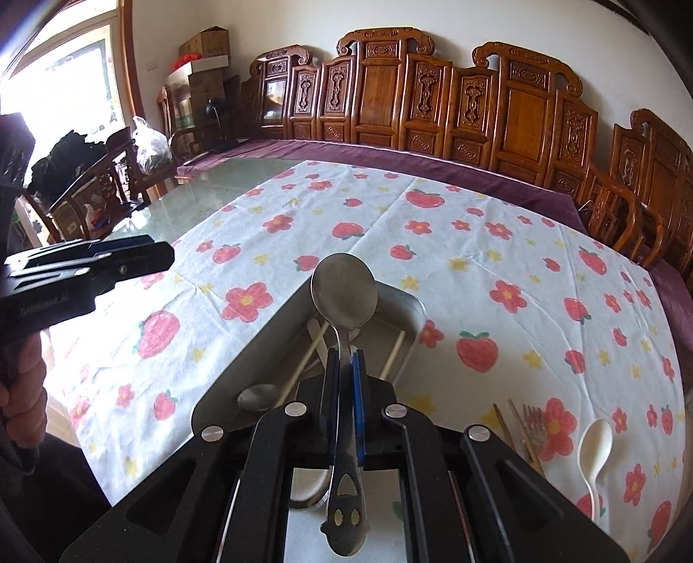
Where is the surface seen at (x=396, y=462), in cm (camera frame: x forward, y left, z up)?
(6.6, -1.5, -5.0)

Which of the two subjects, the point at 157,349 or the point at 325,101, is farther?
the point at 325,101

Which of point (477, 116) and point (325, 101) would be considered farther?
point (325, 101)

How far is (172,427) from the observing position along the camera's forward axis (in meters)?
0.204

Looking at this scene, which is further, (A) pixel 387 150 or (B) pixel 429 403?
(A) pixel 387 150

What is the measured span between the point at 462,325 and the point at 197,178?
86.5 cm

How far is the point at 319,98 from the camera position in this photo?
1196mm

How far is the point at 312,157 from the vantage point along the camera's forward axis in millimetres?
1059

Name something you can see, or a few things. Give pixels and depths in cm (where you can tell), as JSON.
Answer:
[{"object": "white spoon", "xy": [596, 451]}, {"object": "tray", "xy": [416, 312], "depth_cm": 24.3}, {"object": "fork", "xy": [534, 427], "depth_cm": 18.7}, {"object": "metal spoon", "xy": [344, 295], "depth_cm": 15.3}]

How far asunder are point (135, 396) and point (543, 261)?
2.027ft

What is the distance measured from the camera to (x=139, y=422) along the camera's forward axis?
0.203 metres

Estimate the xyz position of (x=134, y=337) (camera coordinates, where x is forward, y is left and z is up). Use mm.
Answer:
(284, 295, -63)

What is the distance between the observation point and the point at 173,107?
47.09 inches

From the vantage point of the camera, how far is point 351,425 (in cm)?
9.4

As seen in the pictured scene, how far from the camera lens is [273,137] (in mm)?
1465

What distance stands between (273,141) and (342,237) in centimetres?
136.9

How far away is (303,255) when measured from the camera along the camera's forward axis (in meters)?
0.385
